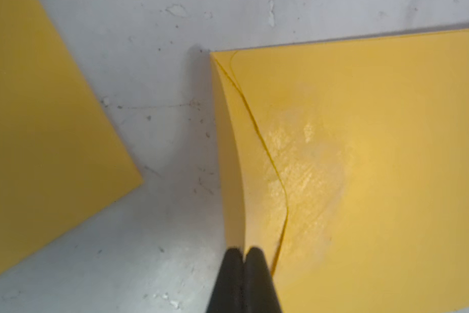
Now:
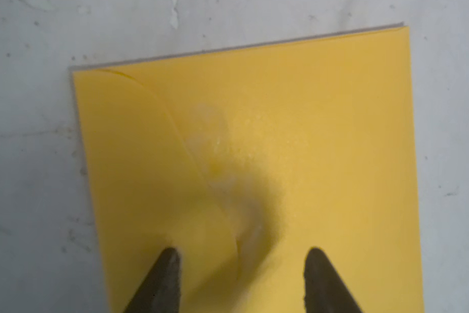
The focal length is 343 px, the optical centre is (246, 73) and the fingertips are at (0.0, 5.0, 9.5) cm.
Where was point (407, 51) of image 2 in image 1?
out of view
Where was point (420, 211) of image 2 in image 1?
out of view
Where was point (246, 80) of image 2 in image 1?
[327, 66]
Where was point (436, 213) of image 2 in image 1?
out of view
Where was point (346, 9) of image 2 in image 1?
[412, 5]
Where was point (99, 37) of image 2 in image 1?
[218, 34]
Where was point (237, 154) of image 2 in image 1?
[326, 126]
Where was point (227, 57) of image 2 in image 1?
[313, 48]
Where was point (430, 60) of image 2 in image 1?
out of view
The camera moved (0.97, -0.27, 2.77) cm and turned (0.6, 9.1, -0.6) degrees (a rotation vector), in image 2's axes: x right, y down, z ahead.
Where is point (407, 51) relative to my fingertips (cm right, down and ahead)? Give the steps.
Match in image 1: out of view, so can't triangulate
Depth ≈ 12.7 cm
Right of the camera = (x − centre x) × depth ÷ focal length = (407 − 246) × 12.7 ÷ 343 = 6.0 cm
Down from the camera = (y − centre y) × depth ÷ focal length = (51 − 73) × 12.7 ÷ 343 = -0.8 cm
Offset = (right, down, depth) − fingertips = (6.0, -0.8, 12.7) − (0.0, 5.0, 9.5) = (6.0, -5.8, 3.2) cm
Would the fingertips close on that exact spot? no
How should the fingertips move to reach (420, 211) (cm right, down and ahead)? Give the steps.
Match in image 1: out of view, so can't triangulate
Depth ≈ 13.3 cm
Right of the camera ≈ 6.8 cm
Down from the camera ≈ 5.0 cm
Offset = (right, down, depth) − fingertips = (6.8, 5.0, 13.3) − (0.0, 5.0, 9.5) = (6.8, 0.0, 3.8) cm
Would the fingertips close on that exact spot? no
